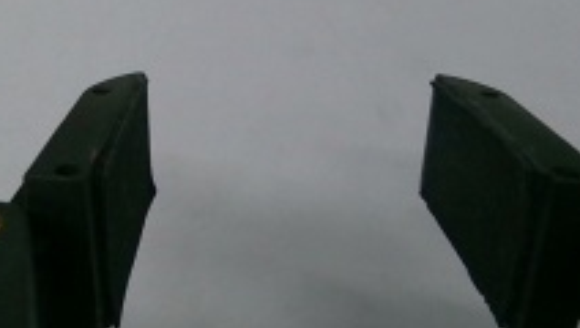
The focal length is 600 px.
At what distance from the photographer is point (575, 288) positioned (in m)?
0.079

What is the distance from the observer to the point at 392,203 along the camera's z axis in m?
0.145

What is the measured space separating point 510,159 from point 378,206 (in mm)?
66

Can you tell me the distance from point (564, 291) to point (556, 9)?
129 millimetres

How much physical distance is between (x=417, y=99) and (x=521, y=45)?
0.124ft

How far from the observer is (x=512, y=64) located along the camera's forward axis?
0.558 ft

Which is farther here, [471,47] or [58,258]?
[471,47]

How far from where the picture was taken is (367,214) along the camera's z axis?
0.143 metres

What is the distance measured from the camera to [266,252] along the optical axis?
138mm

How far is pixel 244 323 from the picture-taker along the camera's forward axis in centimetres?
12.9

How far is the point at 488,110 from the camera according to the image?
89 mm

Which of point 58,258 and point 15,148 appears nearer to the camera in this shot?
point 58,258

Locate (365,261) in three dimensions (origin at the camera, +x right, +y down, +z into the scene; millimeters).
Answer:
(16, 21, 137)

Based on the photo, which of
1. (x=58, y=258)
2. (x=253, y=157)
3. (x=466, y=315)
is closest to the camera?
(x=58, y=258)

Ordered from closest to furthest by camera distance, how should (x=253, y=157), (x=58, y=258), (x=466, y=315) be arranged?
(x=58, y=258), (x=466, y=315), (x=253, y=157)

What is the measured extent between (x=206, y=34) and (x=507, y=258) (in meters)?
0.123

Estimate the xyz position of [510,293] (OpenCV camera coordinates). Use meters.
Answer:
(0.028, 0.017, 0.082)

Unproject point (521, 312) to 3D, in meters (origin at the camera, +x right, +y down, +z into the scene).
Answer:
(0.029, 0.019, 0.081)

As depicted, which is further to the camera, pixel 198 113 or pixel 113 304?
pixel 198 113

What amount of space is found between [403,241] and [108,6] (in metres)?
0.120

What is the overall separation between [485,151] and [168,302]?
0.077 metres

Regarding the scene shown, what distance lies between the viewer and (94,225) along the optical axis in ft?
0.237

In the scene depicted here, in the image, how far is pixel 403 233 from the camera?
14.0cm
